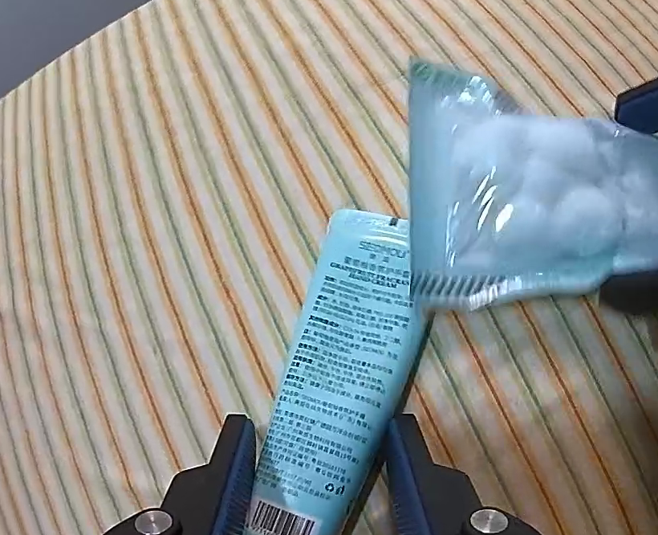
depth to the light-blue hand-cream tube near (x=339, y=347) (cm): 11.8
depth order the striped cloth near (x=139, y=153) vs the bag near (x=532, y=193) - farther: striped cloth
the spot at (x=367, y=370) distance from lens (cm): 11.4
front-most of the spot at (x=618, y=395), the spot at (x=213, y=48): spot at (x=618, y=395)
